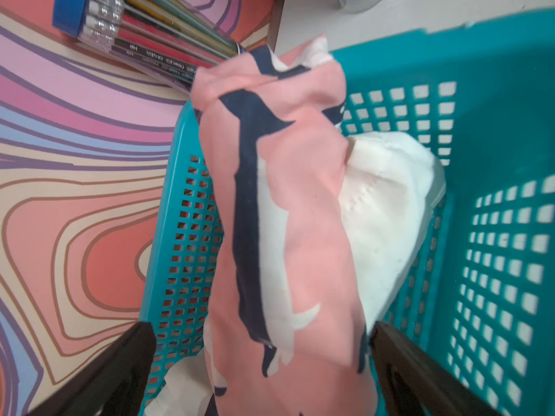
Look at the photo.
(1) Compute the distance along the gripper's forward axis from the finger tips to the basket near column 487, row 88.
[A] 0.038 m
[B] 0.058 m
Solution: [B]
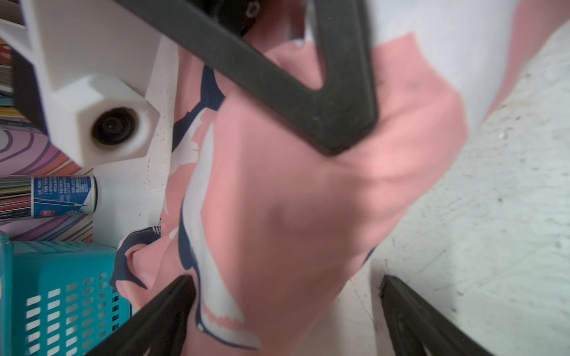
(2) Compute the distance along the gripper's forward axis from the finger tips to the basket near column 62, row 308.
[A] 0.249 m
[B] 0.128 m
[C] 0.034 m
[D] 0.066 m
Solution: [D]
